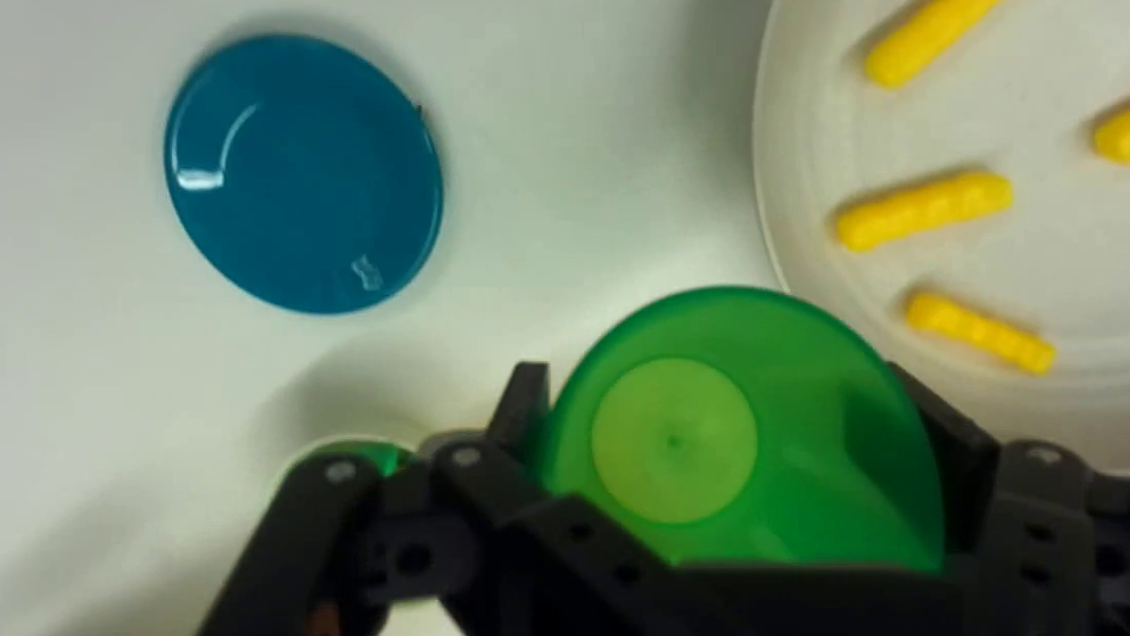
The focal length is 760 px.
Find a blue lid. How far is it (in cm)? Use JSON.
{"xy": [303, 171], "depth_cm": 26.3}
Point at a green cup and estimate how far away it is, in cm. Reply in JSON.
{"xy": [674, 440], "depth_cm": 15.7}
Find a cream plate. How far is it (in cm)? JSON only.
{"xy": [1106, 243], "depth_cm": 25.4}
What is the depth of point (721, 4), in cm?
23.8
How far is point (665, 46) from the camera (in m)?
0.244
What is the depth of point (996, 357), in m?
0.267
